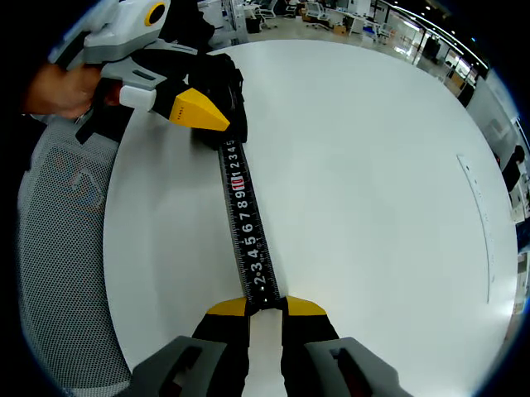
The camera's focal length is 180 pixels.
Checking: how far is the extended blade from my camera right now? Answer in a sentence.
That's 12.4 cm.
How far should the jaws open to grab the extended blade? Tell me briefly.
Approximately 2.3 cm.
